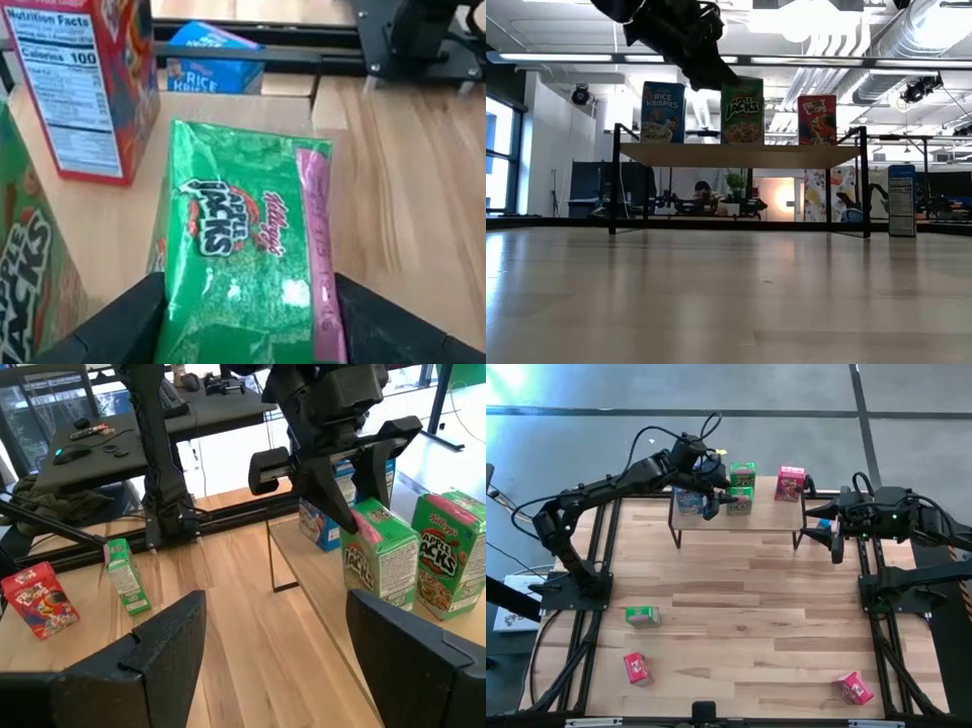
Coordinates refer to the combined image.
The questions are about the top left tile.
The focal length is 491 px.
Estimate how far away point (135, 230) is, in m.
0.257
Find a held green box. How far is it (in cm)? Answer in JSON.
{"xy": [240, 262], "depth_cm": 9.4}
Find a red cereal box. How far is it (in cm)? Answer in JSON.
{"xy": [73, 58], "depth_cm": 20.6}
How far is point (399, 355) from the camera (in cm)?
6.9
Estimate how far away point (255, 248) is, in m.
0.096
